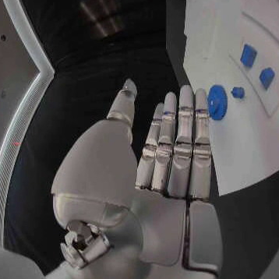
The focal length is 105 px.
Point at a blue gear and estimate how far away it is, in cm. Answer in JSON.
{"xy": [217, 103], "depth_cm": 16.2}
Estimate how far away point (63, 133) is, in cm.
96.2
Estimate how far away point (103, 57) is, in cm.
137.6
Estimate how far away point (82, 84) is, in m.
1.216
